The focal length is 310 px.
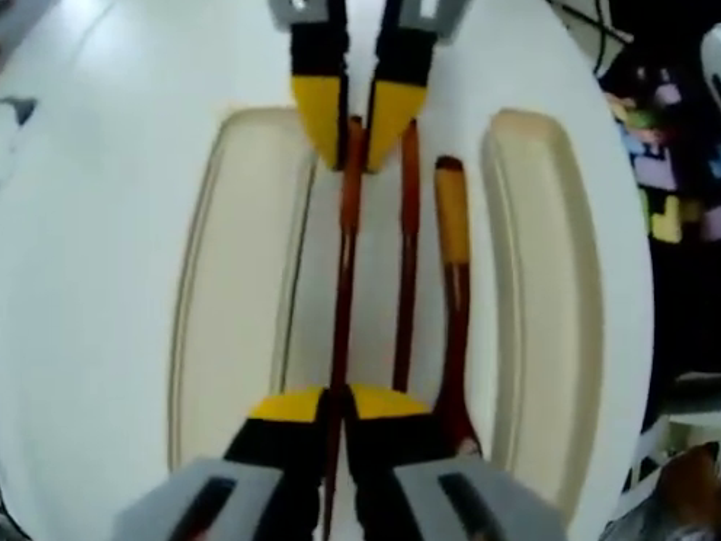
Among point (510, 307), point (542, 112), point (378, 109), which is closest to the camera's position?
point (378, 109)

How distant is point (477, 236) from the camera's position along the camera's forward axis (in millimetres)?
139

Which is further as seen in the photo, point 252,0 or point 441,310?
point 252,0

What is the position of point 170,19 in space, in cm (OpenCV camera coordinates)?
(-17.5, -23.5, 16.8)

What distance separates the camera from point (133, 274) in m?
0.129

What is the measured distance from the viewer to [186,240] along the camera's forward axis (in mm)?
130

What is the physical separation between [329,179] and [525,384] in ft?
0.460

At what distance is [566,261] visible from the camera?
5.44 inches

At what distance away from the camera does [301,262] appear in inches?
5.28

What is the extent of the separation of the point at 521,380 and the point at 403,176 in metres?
0.115

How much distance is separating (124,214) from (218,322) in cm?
9.0

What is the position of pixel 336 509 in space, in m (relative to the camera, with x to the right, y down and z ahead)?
(-0.009, 0.117, 0.114)

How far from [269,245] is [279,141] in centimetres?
5.6

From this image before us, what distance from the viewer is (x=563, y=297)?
135 millimetres

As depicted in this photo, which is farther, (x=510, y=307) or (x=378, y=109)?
(x=510, y=307)

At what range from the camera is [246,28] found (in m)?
0.163

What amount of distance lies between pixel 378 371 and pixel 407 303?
3.2cm

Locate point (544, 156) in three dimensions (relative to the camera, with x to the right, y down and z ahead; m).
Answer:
(0.112, -0.066, 0.149)

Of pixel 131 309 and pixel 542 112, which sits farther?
pixel 542 112

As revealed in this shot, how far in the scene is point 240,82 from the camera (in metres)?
0.152

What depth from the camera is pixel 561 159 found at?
13.9cm

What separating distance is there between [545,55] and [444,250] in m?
0.207

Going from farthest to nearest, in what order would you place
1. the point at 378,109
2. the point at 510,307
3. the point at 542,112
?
the point at 542,112, the point at 510,307, the point at 378,109
